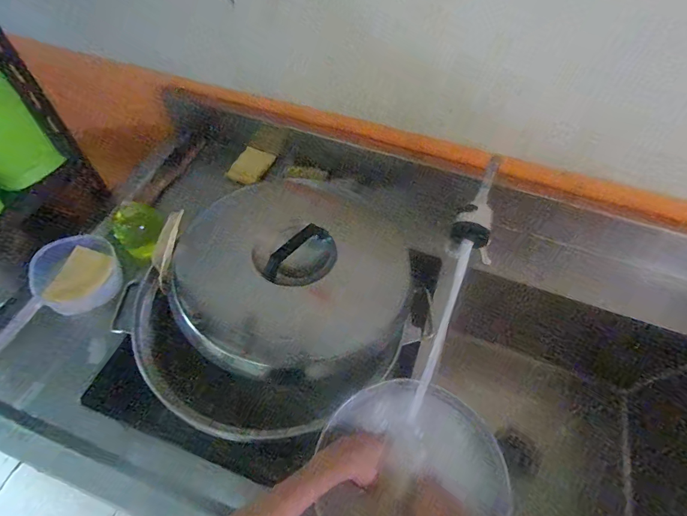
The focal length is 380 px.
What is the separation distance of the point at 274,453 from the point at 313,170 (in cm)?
55.9

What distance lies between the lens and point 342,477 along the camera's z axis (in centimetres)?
46.9

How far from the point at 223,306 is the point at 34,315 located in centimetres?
31.6

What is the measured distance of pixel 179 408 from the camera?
604 mm

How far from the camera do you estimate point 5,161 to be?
691 mm

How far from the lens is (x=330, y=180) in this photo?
85.7cm

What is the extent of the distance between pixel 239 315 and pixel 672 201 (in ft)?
3.170

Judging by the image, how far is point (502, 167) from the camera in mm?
779

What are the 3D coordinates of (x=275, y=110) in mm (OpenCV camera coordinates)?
(-142, -308, 798)

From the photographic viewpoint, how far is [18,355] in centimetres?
63.7

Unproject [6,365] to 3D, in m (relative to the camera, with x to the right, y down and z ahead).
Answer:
(-0.554, 0.176, 0.630)

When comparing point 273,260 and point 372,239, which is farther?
point 372,239

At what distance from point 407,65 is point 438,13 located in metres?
0.097

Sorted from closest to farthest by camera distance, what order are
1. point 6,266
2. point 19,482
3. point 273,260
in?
1. point 273,260
2. point 6,266
3. point 19,482

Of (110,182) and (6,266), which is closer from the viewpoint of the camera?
(110,182)

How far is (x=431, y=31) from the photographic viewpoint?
2.289 ft

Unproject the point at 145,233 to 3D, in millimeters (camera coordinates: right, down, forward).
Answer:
(-380, -48, 734)

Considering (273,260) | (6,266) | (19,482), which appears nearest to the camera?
(273,260)

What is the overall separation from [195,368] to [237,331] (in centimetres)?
16.7

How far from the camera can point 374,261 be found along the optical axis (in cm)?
86.9

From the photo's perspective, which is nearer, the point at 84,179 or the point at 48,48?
the point at 48,48

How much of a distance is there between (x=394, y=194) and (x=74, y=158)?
68.0cm

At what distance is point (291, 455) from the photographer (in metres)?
0.559
